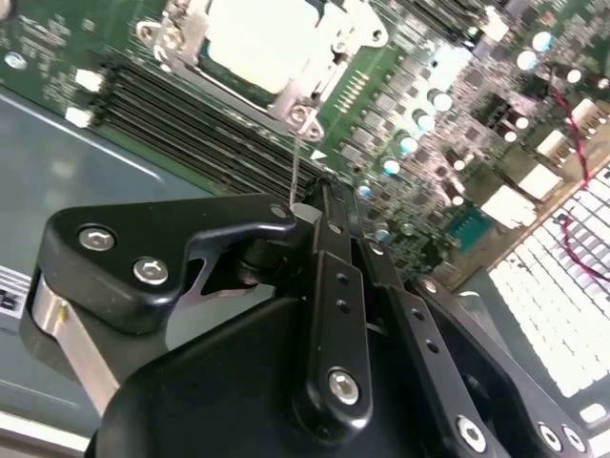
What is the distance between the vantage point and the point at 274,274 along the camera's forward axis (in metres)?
0.114

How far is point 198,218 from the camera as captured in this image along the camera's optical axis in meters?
0.095

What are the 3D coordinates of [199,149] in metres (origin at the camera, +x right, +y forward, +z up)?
(-0.058, 0.209, 0.042)

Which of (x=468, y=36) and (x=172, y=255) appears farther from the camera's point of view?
(x=468, y=36)

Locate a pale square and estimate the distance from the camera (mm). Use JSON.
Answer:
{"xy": [261, 38], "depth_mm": 173}

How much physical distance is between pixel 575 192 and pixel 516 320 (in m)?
0.069

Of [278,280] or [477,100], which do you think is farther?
[477,100]

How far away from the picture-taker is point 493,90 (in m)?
0.192

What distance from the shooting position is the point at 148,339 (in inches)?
2.86

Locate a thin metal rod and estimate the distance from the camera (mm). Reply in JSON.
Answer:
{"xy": [296, 161], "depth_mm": 213}

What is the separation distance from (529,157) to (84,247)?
0.202m

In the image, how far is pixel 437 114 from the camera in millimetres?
198

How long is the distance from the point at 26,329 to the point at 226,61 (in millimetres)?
141

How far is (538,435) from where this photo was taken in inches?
3.02

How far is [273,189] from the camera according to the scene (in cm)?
22.2

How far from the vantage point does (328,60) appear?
0.591ft

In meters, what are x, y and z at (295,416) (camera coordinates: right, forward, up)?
(-0.001, 0.064, -0.032)

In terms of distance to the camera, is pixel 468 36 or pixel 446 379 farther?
pixel 468 36

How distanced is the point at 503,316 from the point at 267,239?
13.9 centimetres
